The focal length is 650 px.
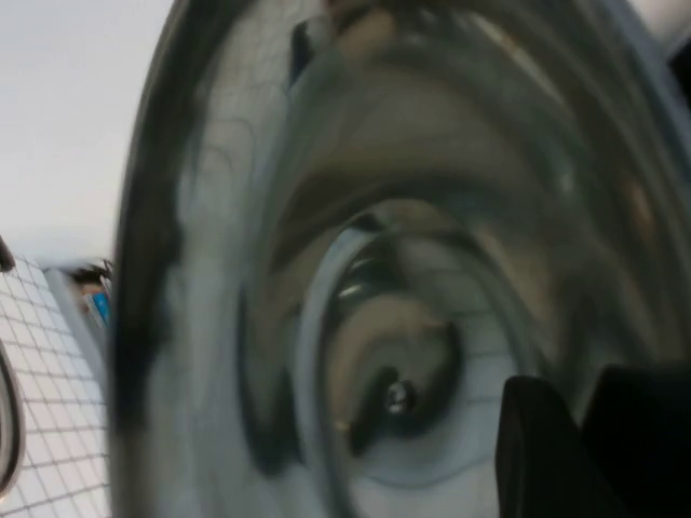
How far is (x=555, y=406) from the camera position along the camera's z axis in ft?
0.329

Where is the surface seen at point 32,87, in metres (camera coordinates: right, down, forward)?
(-0.307, -0.179, 0.655)

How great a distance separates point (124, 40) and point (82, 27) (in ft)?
0.148

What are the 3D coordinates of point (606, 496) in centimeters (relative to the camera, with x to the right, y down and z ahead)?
(3.0, 2.6, 7.6)

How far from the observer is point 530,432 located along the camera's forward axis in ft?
0.300

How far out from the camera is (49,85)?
66.1 centimetres

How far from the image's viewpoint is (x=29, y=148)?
74.8cm

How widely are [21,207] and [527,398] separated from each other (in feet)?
2.912

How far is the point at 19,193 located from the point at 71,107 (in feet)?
0.622

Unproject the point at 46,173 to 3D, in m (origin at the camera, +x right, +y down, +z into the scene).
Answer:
(-0.361, -0.116, 0.807)

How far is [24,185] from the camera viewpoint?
2.679ft

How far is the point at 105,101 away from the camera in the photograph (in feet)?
2.356

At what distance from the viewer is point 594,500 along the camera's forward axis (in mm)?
75

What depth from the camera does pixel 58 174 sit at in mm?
818

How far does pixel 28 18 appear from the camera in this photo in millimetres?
569

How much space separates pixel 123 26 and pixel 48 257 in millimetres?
506
